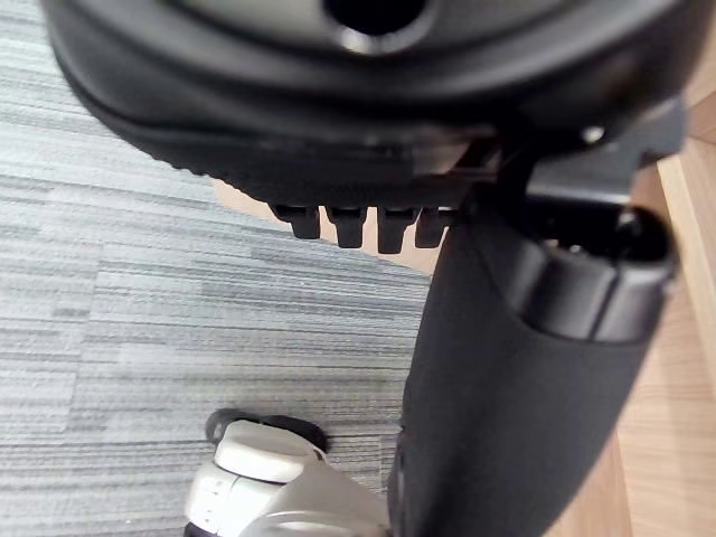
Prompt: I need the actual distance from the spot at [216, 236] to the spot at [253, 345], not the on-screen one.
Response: That's roughly 20.8cm.

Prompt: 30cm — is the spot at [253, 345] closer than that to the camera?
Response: No.

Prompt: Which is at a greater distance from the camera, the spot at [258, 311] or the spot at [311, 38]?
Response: The spot at [258, 311] lies farther out.

